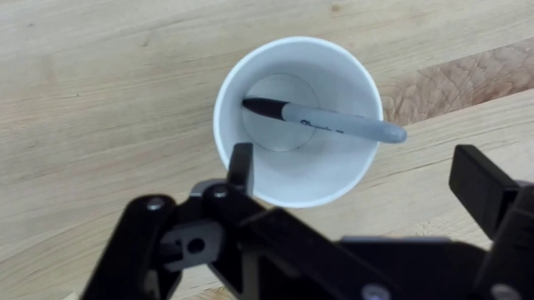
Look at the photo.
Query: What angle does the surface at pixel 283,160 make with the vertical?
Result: 5 deg.
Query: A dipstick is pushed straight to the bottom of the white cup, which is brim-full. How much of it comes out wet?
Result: 106 millimetres.
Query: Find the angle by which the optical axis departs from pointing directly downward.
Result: 10 deg.
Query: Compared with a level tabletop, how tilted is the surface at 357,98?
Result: 83 deg.
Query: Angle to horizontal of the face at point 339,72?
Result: 84 deg.
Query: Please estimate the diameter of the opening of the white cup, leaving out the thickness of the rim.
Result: 82 millimetres.
